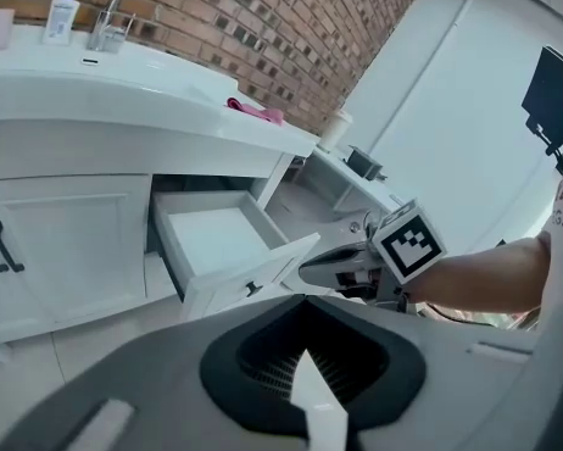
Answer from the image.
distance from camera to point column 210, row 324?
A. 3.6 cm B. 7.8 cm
B
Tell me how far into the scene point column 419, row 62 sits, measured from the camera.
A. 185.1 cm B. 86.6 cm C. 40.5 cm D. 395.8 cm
B
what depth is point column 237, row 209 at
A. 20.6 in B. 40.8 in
A
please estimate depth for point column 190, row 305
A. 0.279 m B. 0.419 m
A
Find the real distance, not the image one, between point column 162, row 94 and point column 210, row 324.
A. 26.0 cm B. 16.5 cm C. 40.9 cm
A
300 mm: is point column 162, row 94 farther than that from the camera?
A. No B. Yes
A
